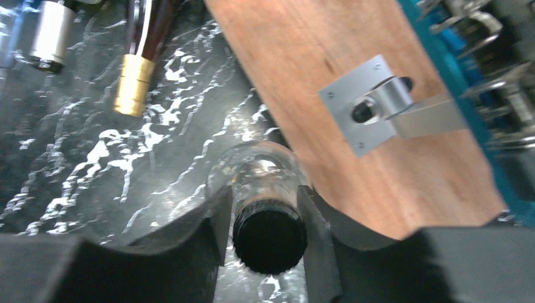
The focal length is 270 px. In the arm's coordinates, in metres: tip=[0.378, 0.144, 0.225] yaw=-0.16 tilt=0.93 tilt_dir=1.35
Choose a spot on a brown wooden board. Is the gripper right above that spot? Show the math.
Brown wooden board: at (418, 184)
Where the gripper would land: (264, 189)
Error right in the picture ≈ 0.223 m
Error up in the picture ≈ -0.012 m
Picture right, in the arm's axes = (cos(yaw), sin(yaw)) = (cos(-0.16), sin(-0.16)) = (0.987, -0.159)
Picture up, in the arm's axes = (-sin(yaw), cos(yaw)) = (0.159, 0.987)
Move = error right × picture right + error up × picture up = 0.223 × (0.987, -0.159) + (-0.012) × (0.159, 0.987) = (0.218, -0.047) m
Goal = tip + move = (0.378, 0.144) + (0.218, -0.047) = (0.596, 0.097) m
Length of the move = √(0.218² + (-0.047)²) = 0.223 m
Lined up (within 0.02 m)? 0.223 ≥ 0.02, so no
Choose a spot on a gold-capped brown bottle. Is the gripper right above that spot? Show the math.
Gold-capped brown bottle: at (149, 12)
Where the gripper would land: (264, 189)
Error right in the picture ≈ -0.110 m
Error up in the picture ≈ 0.178 m
Picture right, in the arm's axes = (cos(yaw), sin(yaw)) = (cos(-0.16), sin(-0.16)) = (0.987, -0.159)
Picture up, in the arm's axes = (-sin(yaw), cos(yaw)) = (0.159, 0.987)
Move = error right × picture right + error up × picture up = -0.110 × (0.987, -0.159) + 0.178 × (0.159, 0.987) = (-0.080, 0.193) m
Goal = tip + move = (0.378, 0.144) + (-0.080, 0.193) = (0.298, 0.337) m
Length of the move = √((-0.080)² + 0.193²) = 0.209 m
Lined up (within 0.02 m)? 0.209 ≥ 0.02, so no
